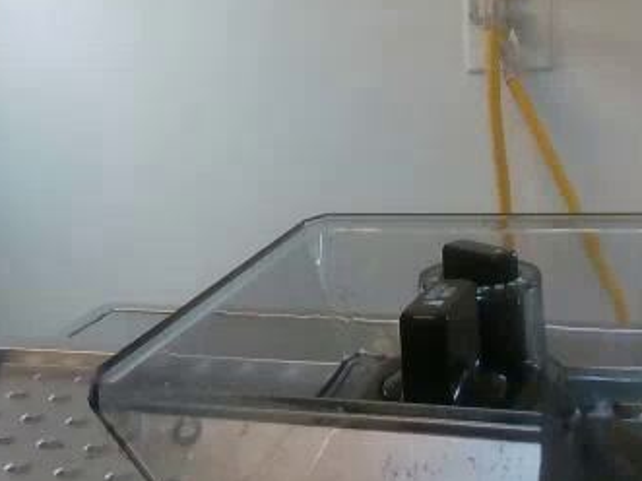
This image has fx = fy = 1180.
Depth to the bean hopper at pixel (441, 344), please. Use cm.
The range from the camera to the bean hopper at pixel (441, 344) is 29.0 centimeters.
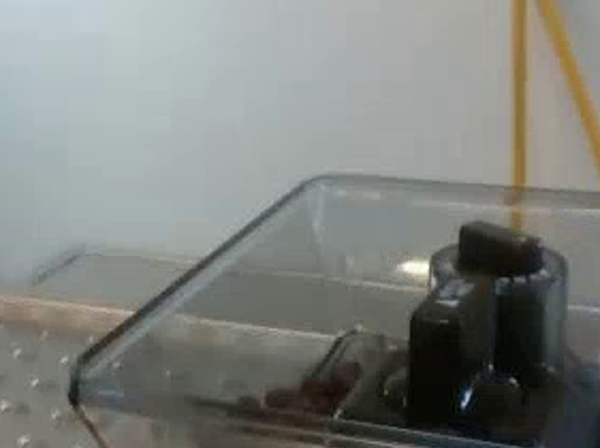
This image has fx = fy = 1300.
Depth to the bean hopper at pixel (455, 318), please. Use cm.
The range from the camera to the bean hopper at pixel (455, 318) is 29.0 centimeters.
